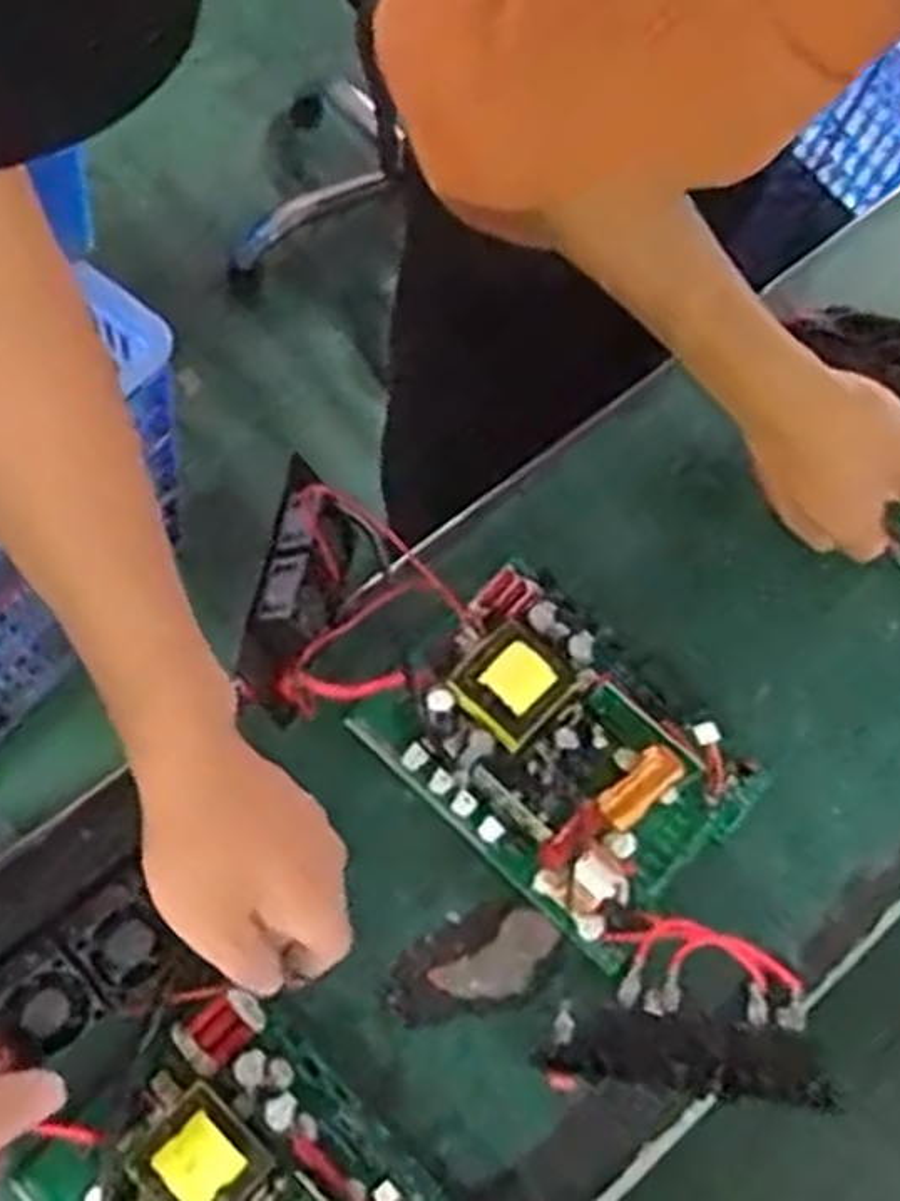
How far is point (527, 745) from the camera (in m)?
0.543
